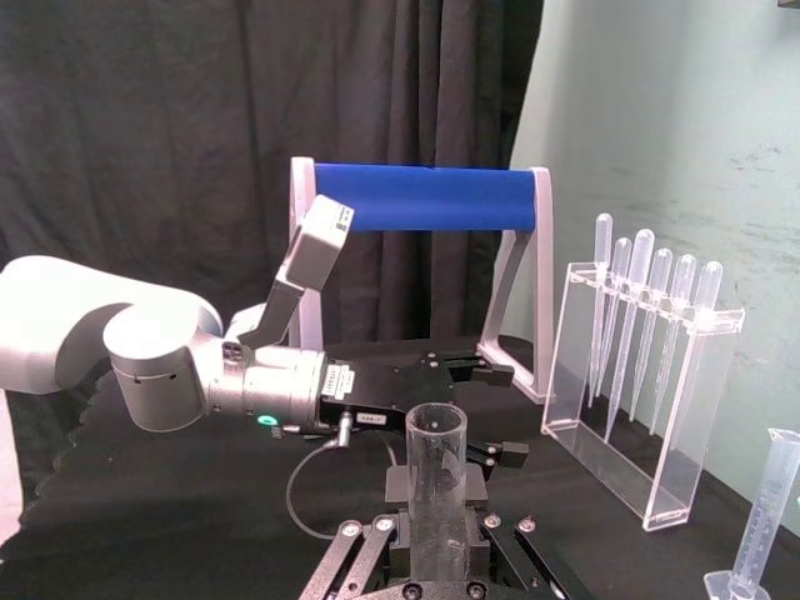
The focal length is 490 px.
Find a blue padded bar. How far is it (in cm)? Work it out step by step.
Location: (393, 199)
Endpoints: (425, 168), (425, 230)
Size in pixels = 230 - 168 = 62 px
Physical size ≈ 6.7 cm
Depth = focal length * physical size / size in pixels = 490 * 6.7 / 62 = 53.0 cm
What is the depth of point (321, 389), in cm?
35.0
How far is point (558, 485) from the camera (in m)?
0.455
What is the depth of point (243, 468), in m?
0.463
